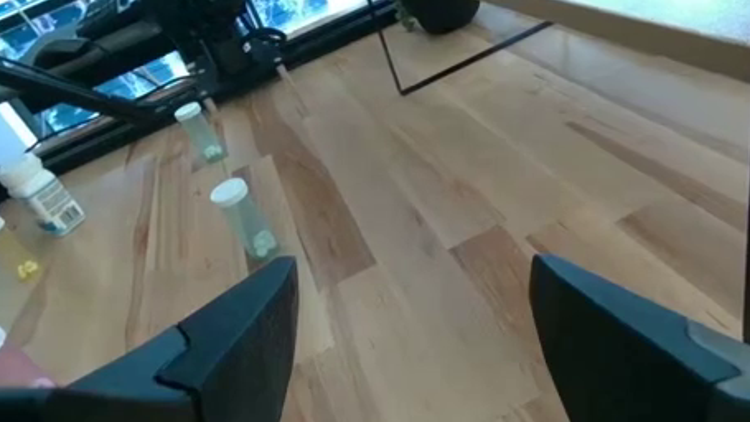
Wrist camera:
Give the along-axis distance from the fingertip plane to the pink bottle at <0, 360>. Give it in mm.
Around 170 millimeters to go.

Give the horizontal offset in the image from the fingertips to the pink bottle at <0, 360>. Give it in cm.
Around 23.9 centimeters left.

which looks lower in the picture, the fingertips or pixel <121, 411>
Pixel <121, 411> is lower in the picture.

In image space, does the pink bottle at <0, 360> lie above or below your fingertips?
In the picture, the pink bottle at <0, 360> is below the fingertips.

